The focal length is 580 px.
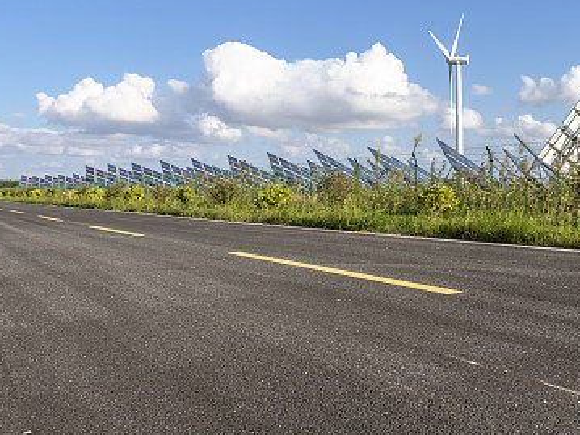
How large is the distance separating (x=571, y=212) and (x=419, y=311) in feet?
23.3

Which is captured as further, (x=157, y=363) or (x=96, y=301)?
(x=96, y=301)

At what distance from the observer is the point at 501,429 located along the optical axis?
2539 millimetres

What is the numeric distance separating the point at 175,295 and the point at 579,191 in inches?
319

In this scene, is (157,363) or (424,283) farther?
(424,283)

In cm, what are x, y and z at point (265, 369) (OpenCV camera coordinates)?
(-10, 89, 370)

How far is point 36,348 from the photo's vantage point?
15.6 ft

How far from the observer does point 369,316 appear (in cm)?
478

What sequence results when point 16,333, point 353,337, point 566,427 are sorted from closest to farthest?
point 566,427
point 353,337
point 16,333

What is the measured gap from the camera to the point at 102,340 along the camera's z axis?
4790 millimetres

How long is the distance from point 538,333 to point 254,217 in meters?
15.0

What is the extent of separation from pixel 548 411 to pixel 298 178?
63.6 ft

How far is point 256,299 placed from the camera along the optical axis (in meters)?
5.77

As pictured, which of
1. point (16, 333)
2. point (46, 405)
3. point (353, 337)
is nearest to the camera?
point (46, 405)

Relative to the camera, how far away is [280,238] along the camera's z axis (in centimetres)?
1180

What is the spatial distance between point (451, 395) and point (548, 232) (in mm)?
6948

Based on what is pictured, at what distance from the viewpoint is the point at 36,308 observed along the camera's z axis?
20.7 feet

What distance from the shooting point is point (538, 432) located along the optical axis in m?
2.47

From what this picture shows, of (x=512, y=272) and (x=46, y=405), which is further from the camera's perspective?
(x=512, y=272)

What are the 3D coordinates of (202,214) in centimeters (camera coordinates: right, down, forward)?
(-290, -20, 2244)

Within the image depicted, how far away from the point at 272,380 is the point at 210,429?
61 cm

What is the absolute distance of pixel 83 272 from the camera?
333 inches

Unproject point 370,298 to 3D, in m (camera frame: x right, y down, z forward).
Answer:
(0.78, 0.74, 5.44)
